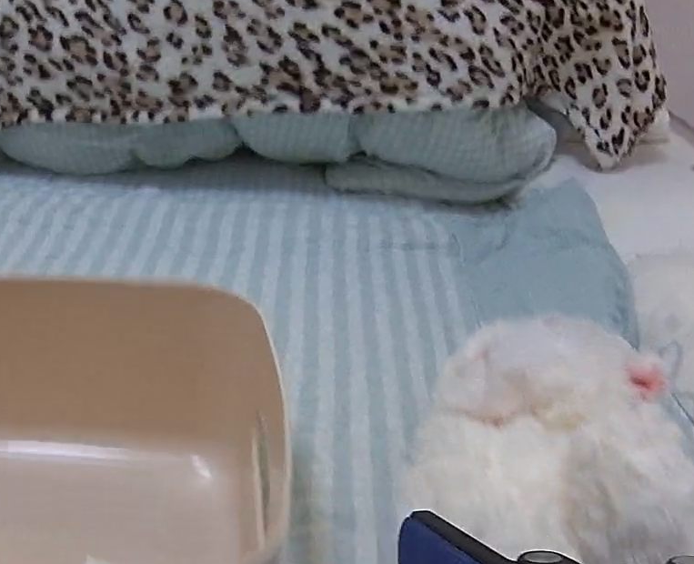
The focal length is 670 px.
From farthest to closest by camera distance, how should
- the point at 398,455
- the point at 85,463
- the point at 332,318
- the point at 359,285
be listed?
the point at 359,285
the point at 332,318
the point at 398,455
the point at 85,463

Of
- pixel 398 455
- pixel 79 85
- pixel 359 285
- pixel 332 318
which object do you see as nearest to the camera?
pixel 398 455

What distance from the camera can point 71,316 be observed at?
1.163 feet

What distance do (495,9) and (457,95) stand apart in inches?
4.21

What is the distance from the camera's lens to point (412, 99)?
2.335 feet

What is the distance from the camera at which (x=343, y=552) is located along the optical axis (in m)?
0.35

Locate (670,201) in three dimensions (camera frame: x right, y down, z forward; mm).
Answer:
(391, -103, 746)

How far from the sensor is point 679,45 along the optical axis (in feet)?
3.62

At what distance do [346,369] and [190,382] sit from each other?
15.2 cm

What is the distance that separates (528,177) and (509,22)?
203 mm

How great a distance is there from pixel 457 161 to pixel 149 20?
0.38 m

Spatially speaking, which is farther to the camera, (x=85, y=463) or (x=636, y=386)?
(x=85, y=463)

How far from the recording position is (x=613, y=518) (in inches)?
10.24

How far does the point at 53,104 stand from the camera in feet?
2.27

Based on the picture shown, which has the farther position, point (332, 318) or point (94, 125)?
point (94, 125)

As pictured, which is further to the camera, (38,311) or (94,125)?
(94,125)

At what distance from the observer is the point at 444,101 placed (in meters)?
0.71

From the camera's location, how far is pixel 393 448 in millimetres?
434

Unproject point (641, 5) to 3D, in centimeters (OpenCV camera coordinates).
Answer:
(36.6, -33.0, 71.6)

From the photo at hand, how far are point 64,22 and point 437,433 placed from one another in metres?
0.58

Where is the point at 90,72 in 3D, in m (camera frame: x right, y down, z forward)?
(-0.266, -0.234, 0.676)

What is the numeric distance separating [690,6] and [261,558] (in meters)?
1.25

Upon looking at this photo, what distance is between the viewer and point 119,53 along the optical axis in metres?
0.67
